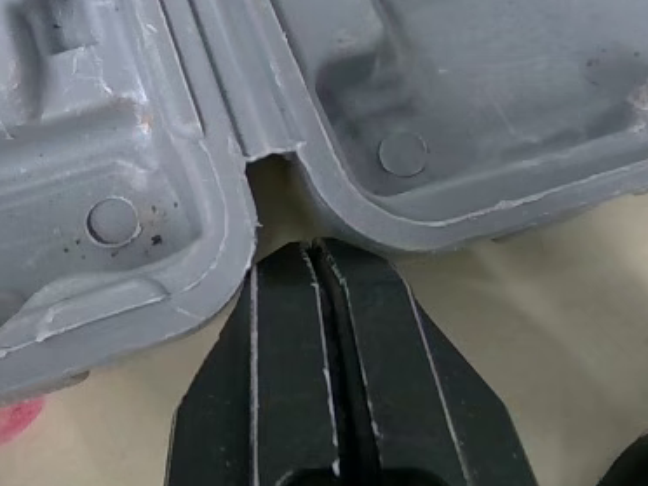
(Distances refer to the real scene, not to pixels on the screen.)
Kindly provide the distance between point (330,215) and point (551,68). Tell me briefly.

Roughly 5.7 cm.

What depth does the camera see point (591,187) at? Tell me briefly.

Looks like 9.9 cm.

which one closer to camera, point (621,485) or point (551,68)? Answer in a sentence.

The nearer one is point (621,485).

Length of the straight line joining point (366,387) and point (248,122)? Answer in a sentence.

It's about 4.6 cm.

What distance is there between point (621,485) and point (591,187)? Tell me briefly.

Roughly 4.3 cm in a straight line.

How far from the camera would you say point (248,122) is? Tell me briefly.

About 9.6 cm.

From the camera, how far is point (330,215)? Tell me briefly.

Roughly 9.5 cm from the viewpoint.

